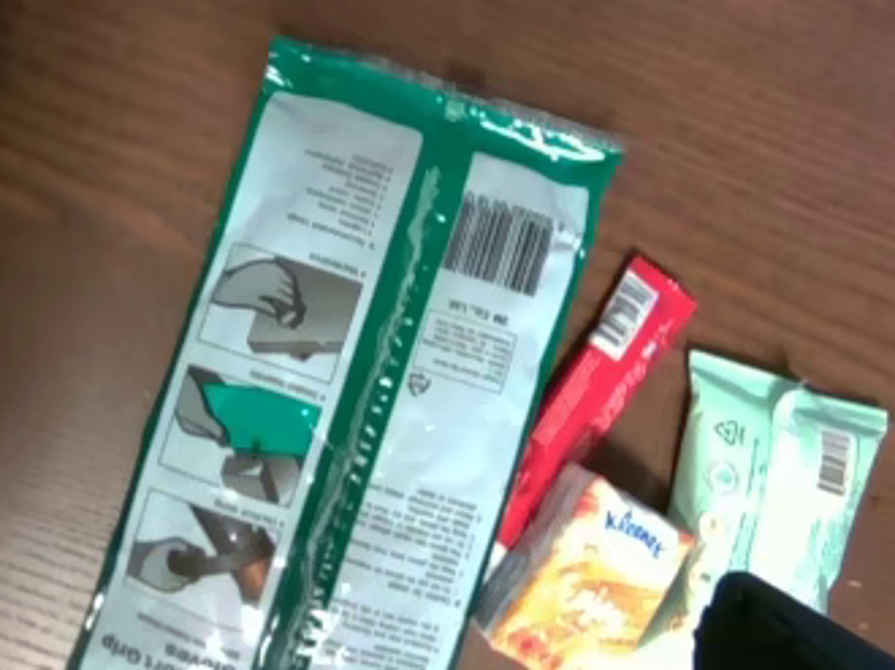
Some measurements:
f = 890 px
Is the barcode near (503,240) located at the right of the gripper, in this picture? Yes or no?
Yes.
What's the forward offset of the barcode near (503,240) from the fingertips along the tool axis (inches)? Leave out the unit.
9.3
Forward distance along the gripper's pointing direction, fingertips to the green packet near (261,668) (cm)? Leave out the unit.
15.8
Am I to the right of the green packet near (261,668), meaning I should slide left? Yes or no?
Yes.
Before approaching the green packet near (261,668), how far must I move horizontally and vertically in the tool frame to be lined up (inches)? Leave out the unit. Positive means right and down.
-0.8, 7.3
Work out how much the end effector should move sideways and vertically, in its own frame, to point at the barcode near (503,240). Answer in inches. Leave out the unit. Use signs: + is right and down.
2.7, 2.0
